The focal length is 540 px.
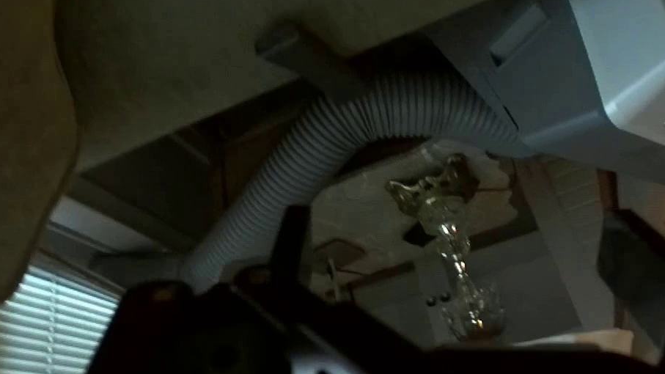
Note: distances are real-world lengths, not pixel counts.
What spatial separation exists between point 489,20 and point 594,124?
0.253 m

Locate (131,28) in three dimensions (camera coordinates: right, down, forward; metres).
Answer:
(-0.202, -0.160, 0.546)

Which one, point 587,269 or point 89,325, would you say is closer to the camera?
point 89,325

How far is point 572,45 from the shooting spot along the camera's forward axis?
667 mm

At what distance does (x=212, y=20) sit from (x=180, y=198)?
3.270 ft

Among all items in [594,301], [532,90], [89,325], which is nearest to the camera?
[532,90]

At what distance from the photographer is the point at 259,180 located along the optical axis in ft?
3.413

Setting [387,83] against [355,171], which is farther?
[355,171]

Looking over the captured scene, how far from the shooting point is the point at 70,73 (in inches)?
22.62

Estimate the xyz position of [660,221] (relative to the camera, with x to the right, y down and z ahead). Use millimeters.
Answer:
(742, 77, 1193)

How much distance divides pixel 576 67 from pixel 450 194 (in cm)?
53.3

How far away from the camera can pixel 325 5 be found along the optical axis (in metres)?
0.548

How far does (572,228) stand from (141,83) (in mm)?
1692

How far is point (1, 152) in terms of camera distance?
19.49 inches

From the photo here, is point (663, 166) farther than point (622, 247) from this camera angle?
Yes

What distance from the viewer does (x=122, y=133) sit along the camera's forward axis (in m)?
0.658

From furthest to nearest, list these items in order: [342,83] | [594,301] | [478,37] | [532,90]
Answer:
[594,301] → [478,37] → [532,90] → [342,83]

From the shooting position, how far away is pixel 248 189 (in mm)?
1066

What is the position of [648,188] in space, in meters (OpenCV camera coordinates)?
(0.719, 0.002, 1.199)

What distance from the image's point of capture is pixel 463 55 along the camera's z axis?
84.6cm

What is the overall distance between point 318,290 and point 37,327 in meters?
0.777

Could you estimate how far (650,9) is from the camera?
0.590 meters

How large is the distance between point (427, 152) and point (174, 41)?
672mm
